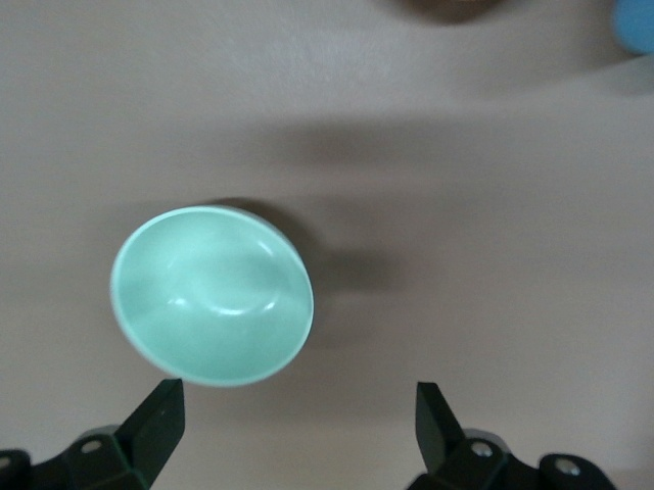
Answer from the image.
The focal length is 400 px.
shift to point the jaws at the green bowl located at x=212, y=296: left: 81 mm and up: 3 mm
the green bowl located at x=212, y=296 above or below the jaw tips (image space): above
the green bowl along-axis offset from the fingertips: 150 mm
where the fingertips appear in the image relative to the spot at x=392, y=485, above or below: above
